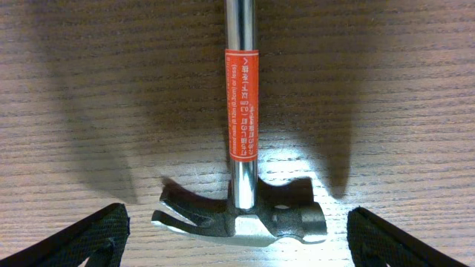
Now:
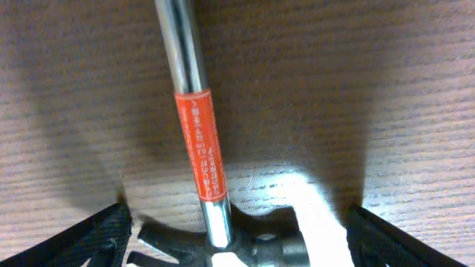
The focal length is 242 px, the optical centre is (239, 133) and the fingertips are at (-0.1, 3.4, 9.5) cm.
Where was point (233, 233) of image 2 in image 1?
[257, 197]
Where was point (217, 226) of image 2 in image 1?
[245, 187]
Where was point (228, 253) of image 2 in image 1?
[251, 215]
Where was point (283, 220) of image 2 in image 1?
[298, 192]
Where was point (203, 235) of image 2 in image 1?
[222, 202]
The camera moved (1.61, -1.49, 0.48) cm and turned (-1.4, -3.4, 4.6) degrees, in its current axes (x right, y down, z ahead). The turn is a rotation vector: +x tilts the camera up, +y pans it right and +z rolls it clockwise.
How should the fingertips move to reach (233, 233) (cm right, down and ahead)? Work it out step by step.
Match in image 1: (257, 197)
Lens distortion: small
Without the rotation = (257, 197) rotated by (1.4, 3.4, -4.6) degrees = (276, 189)
Parallax in y = 189 - 233 = -44 px
Pixels from centre = 189 - 133 = 56 px
Depth = (focal length · move down - pixels from centre · move ahead) / parallax = (242 · (-1.49) - 56 · 0.48) / (-44) = (-360.58 - 26.88) / (-44) = -387.46 / (-44) = 8.8 cm
Right of the camera = (x - centre x) · depth / focal length = (233 - 239) · 8.8 / 242 = -0.2 cm
Down from the camera = (y - centre y) · depth / focal length = (233 - 133) · 8.8 / 242 = 3.6 cm
From the fingertips = (right, down, depth) - fingertips = (-0.2, 3.6, 8.8) - (-0.1, 3.4, 9.5) = (-0.1, 0.2, -0.7) cm
Would closing now pinch that exact spot? yes
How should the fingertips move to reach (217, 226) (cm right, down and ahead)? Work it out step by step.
Match in image 1: (245, 187)
Lens distortion: small
Without the rotation = (245, 187) rotated by (1.4, 3.4, -4.6) degrees = (263, 180)
Parallax in x = 263 - 217 = 46 px
Pixels from centre = 263 - 239 = 24 px
Depth = (focal length · move right - pixels from centre · move ahead) / parallax = (242 · 1.61 - 24 · 0.48) / 46 = (389.62 - 11.52) / 46 = 378.1 / 46 = 8.2 cm
Right of the camera = (x - centre x) · depth / focal length = (217 - 239) · 8.2 / 242 = -0.7 cm
Down from the camera = (y - centre y) · depth / focal length = (226 - 133) · 8.2 / 242 = 3.2 cm
From the fingertips = (right, down, depth) - fingertips = (-0.7, 3.2, 8.2) - (-0.1, 3.4, 9.5) = (-0.6, -0.2, -1.3) cm
Would closing now pinch that exact spot? yes
